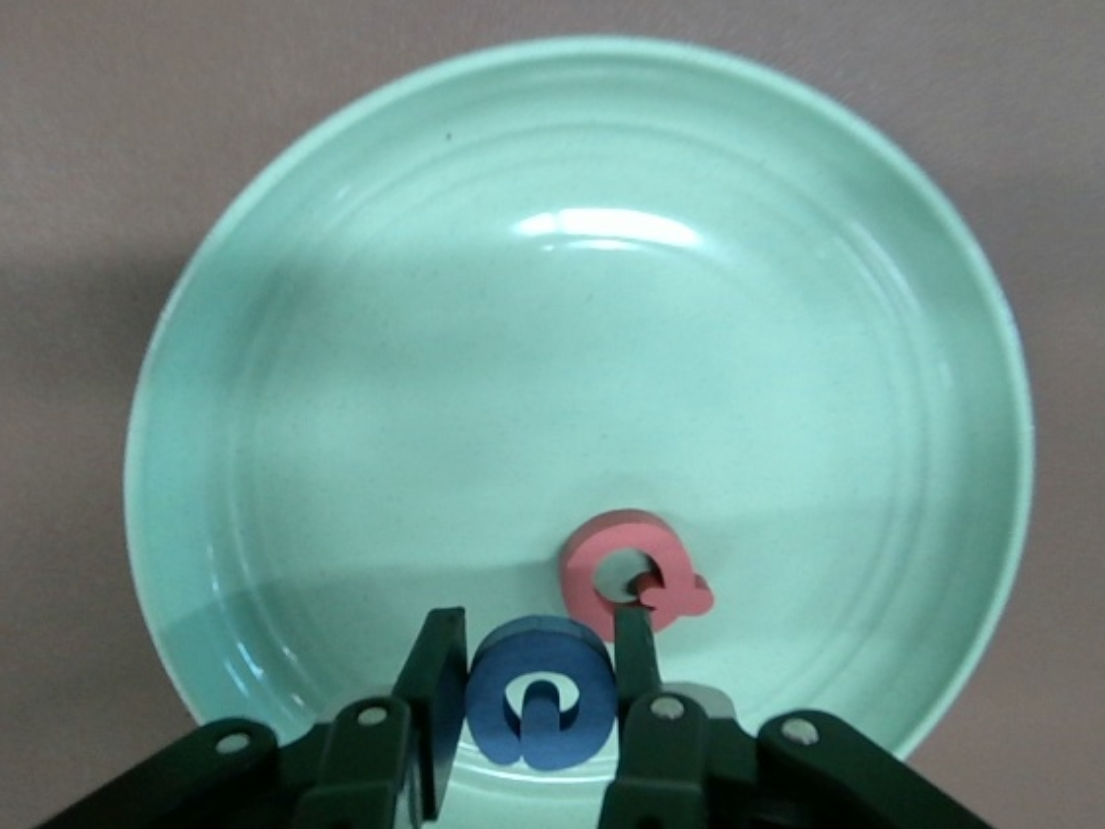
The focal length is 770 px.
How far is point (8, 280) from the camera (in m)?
0.166
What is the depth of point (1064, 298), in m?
0.194
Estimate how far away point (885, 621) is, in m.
0.195
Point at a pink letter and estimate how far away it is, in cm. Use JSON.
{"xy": [631, 570], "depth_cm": 19.0}
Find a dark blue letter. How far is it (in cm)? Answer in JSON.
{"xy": [538, 692], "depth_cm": 14.7}
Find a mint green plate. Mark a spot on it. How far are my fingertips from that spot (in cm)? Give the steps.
Where the fingertips would meet: pixel (537, 648), depth ≈ 16.4 cm
Mint green plate: pixel (347, 408), depth ≈ 17.5 cm
Ahead = object depth − fingertip depth = 17.5 − 16.4 = 1.1 cm
Right of the fingertips ≈ -4.4 cm
Down from the fingertips ≈ -5.1 cm
Distance = √(ahead² + right² + down²) = √(1.1² + (-4.4)² + (-5.1)²) = 6.8 cm
